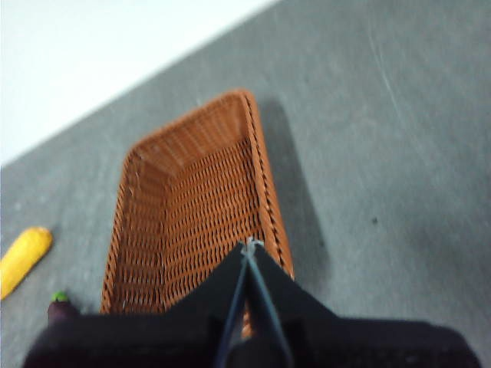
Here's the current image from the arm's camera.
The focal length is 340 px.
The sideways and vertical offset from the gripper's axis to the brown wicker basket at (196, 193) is 6.7 cm to the left and 9.5 cm down.
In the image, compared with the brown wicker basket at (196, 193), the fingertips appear lower.
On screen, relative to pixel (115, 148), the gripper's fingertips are lower.
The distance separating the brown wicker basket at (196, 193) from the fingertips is 30.3 cm.
